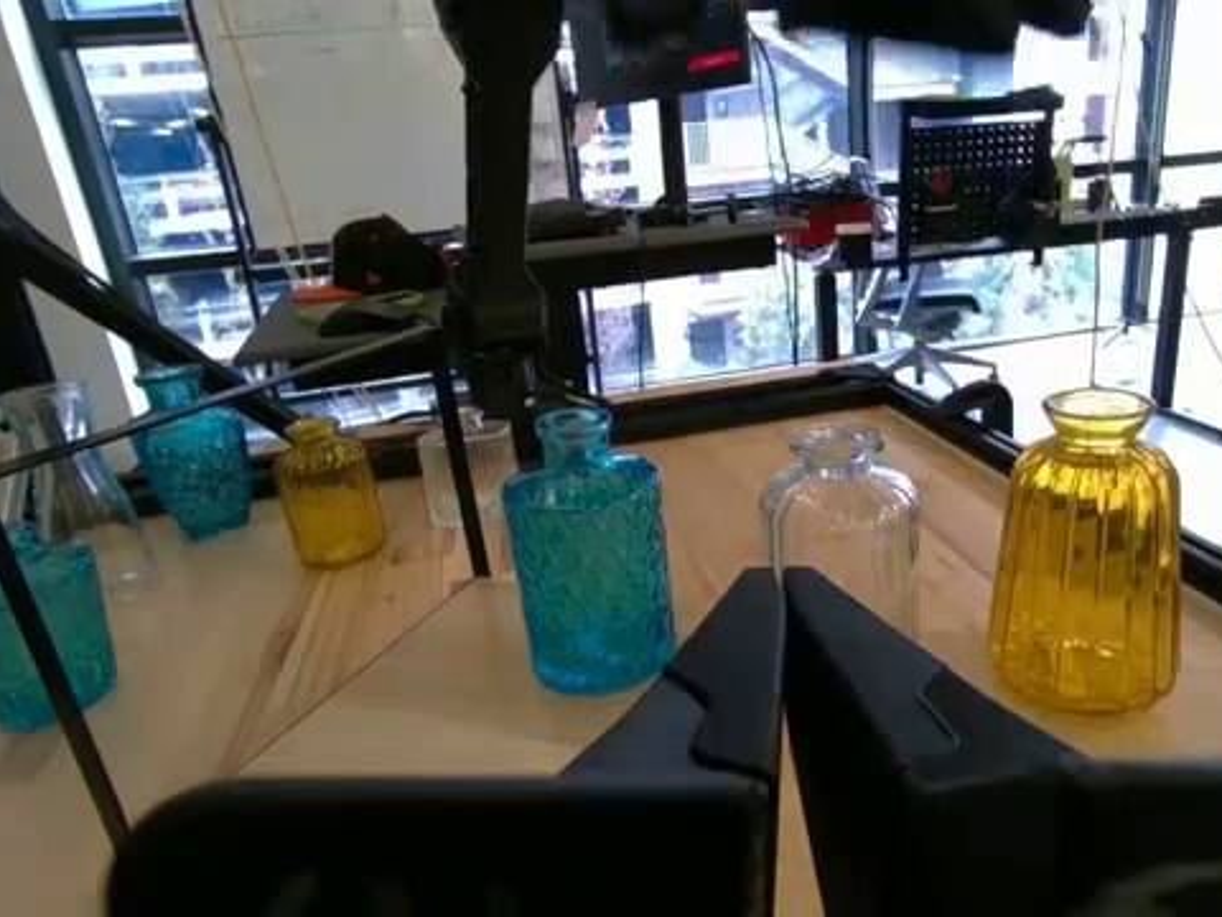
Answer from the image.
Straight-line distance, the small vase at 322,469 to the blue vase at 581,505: 0.324 m.
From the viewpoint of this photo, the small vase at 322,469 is 0.562 m away.
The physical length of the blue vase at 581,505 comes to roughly 0.113 m.
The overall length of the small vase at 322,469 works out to 0.104 m.
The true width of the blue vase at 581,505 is 0.059 m.
